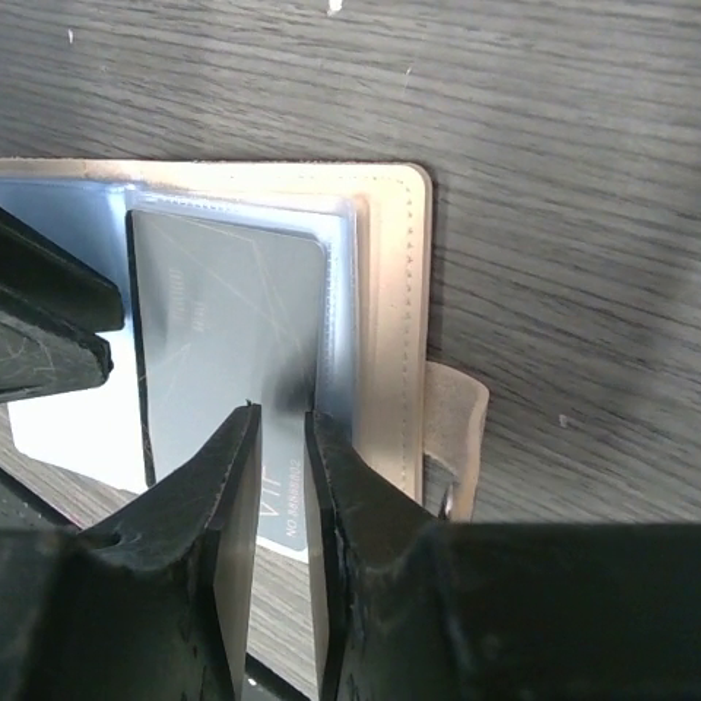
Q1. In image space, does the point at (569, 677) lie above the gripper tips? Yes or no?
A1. No.

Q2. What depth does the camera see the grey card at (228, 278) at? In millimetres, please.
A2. About 150 millimetres.

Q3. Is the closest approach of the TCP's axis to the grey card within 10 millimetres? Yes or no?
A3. No.

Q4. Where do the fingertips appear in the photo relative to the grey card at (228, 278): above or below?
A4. Below.

